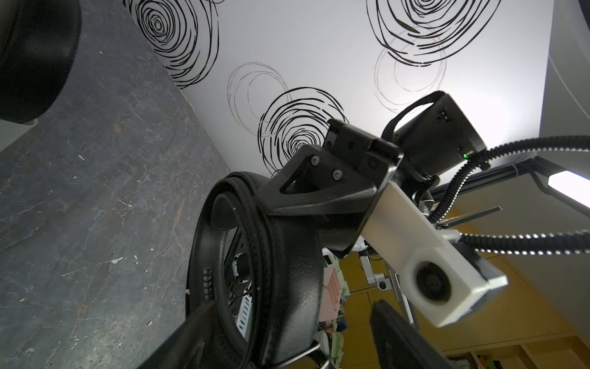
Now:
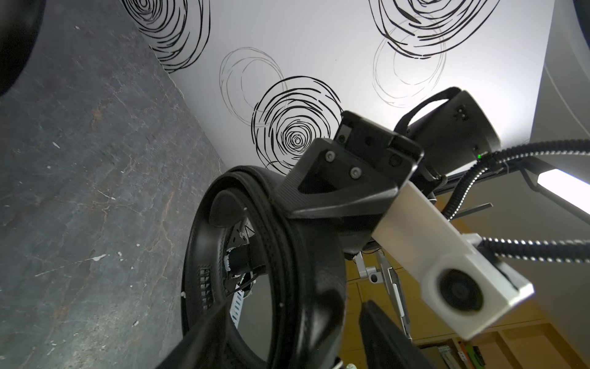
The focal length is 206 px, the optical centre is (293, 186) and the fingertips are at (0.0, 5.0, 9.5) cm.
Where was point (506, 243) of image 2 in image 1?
[490, 238]
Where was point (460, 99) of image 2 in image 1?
[443, 102]
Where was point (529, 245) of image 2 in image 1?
[512, 239]
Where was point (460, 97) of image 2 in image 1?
[443, 101]
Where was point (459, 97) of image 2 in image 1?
[442, 100]
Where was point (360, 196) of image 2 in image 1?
[338, 195]
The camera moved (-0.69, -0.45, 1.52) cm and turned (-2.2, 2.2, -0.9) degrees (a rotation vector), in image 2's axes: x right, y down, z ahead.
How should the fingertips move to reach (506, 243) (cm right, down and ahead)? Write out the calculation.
Same point in image 1: (490, 238)
Lens distortion: small
With the camera's turn undone = (490, 238) rotated by (2.2, -2.2, 0.9) degrees = (473, 231)
Disparity in x = 473 - 506 = -33 px
Pixels from centre = 473 - 293 = 180 px
Depth = (focal length × move right - pixels from centre × move ahead) / disparity = (206 × (-0.69) - 180 × 1.52) / (-33) = (-142.14 - 273.6) / (-33) = -415.74 / (-33) = 12.6 cm
Right of the camera ≈ 13.1 cm
Down from the camera ≈ 3.3 cm
From the fingertips = (right, down, depth) - fingertips = (13.1, 3.3, 12.6) - (0.0, 5.0, 9.5) = (13.1, -1.7, 3.1) cm
Between the fingers? no
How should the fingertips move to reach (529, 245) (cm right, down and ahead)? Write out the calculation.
Same point in image 1: (512, 239)
Lens distortion: small
With the camera's turn undone = (512, 239) rotated by (2.2, -2.2, 0.9) degrees = (493, 232)
Disparity in x = 493 - 529 = -36 px
Pixels from centre = 493 - 293 = 200 px
Depth = (focal length × move right - pixels from centre × move ahead) / disparity = (206 × (-0.69) - 200 × 1.52) / (-36) = (-142.14 - 304) / (-36) = -446.14 / (-36) = 12.4 cm
Right of the camera ≈ 14.3 cm
Down from the camera ≈ 3.4 cm
From the fingertips = (right, down, depth) - fingertips = (14.3, 3.4, 12.4) - (0.0, 5.0, 9.5) = (14.3, -1.6, 2.9) cm
Between the fingers? no
